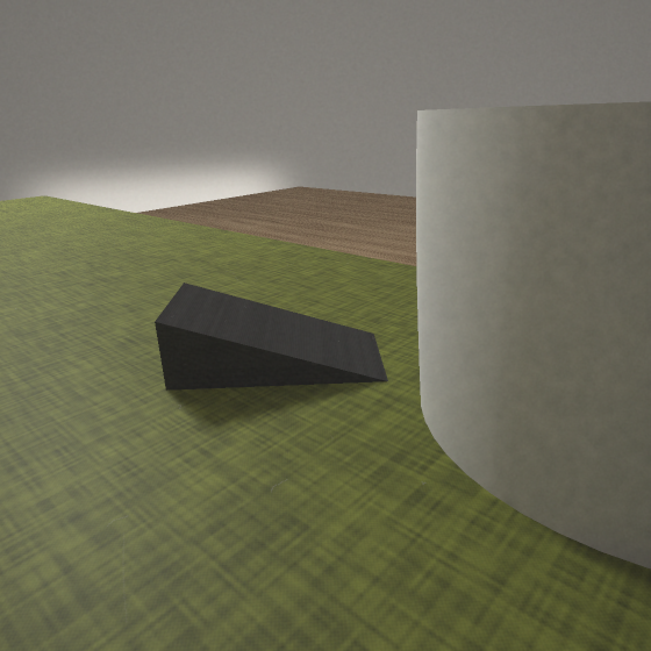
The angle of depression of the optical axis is 22°.
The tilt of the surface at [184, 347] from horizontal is 90°.
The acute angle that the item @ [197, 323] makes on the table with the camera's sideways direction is 2°.
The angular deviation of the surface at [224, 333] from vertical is 72°.
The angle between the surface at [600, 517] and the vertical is 4°.
